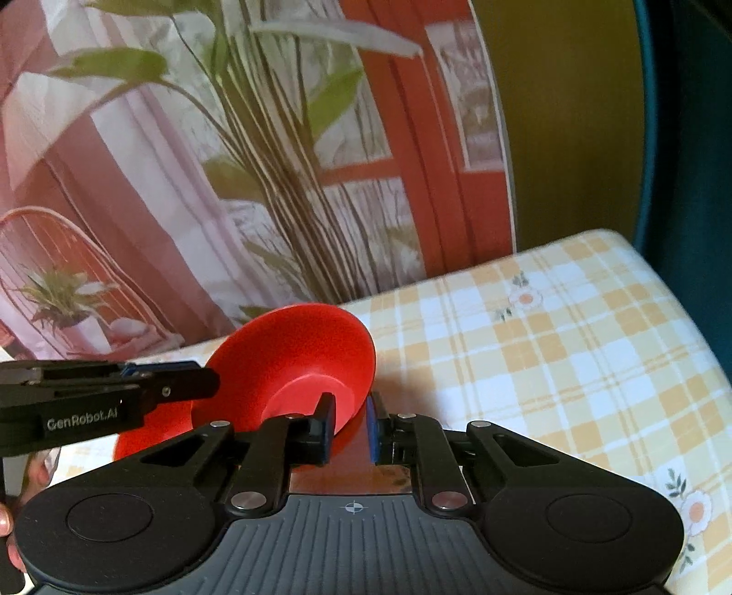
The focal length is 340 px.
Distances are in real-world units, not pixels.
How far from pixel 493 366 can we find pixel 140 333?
21.82 inches

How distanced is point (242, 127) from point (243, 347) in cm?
21.8

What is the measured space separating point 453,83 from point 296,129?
0.153 meters

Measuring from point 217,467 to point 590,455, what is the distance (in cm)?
21.0

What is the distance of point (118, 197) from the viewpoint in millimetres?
329

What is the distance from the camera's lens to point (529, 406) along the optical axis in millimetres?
208

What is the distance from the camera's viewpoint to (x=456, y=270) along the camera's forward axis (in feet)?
1.246

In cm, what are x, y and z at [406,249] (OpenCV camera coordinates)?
(5.8, -7.7, 36.6)

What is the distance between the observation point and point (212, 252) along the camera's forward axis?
1.299 ft

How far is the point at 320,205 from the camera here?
34.6cm

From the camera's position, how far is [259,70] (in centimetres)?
23.9

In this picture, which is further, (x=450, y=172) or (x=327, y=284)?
(x=327, y=284)

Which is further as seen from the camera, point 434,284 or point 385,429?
point 434,284

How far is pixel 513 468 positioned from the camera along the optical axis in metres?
0.063

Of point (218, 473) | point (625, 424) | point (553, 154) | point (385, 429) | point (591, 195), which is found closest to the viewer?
point (218, 473)

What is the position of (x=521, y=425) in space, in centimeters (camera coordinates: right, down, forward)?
(11.3, 7.1, 20.0)

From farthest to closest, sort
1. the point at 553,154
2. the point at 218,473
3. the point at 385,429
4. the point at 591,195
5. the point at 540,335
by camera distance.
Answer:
the point at 591,195 → the point at 553,154 → the point at 540,335 → the point at 385,429 → the point at 218,473

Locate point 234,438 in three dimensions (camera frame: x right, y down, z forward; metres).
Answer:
(-0.032, 0.032, 0.085)

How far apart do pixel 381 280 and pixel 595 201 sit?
0.964ft

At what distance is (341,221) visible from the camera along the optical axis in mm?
355

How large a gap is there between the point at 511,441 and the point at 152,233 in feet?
1.454

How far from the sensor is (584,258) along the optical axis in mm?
281

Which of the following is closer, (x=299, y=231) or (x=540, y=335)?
(x=540, y=335)
